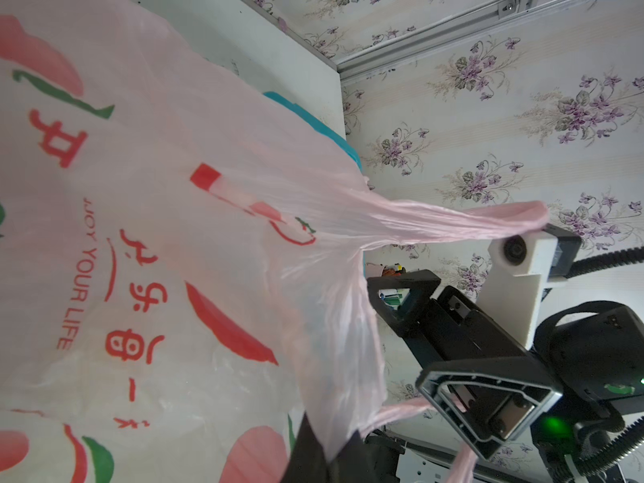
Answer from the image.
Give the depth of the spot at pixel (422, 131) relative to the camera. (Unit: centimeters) approximately 66.8 cm
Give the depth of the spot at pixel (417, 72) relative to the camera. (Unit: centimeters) approximately 64.5 cm
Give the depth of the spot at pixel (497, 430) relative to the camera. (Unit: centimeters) approximately 15.1 cm
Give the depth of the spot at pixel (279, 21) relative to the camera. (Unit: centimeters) approximately 49.5 cm
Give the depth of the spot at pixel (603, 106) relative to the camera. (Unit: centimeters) approximately 50.6 cm
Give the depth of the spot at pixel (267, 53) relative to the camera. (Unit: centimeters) approximately 43.7 cm
